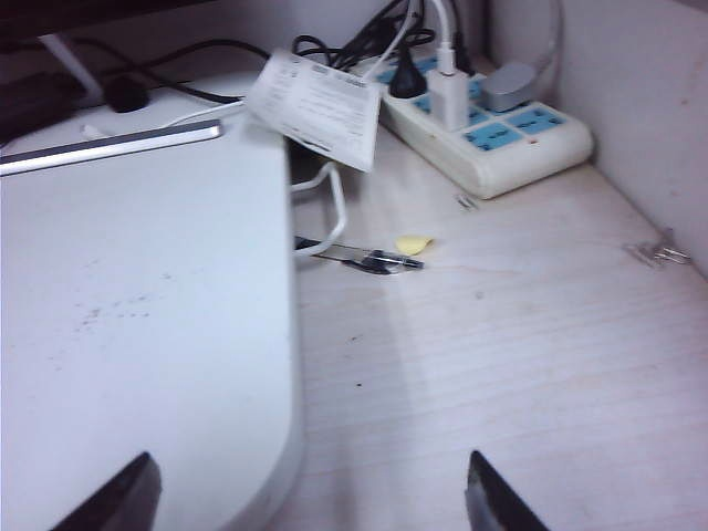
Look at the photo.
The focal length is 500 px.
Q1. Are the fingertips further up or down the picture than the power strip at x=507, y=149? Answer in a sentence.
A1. In the picture, the fingertips appear further down.

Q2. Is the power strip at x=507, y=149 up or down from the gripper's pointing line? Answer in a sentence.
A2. To aim directly at the power strip at x=507, y=149, the end effector must shift, in its own frame, down.

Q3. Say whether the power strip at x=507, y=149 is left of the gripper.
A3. No.

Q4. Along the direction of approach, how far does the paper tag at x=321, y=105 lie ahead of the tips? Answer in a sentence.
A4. Counting only the direction the gripper points, the paper tag at x=321, y=105 is ahead of the jaw tips by 36.4 cm.

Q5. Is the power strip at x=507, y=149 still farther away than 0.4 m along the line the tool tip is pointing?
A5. No.

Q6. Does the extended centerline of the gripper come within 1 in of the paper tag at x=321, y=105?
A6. No.

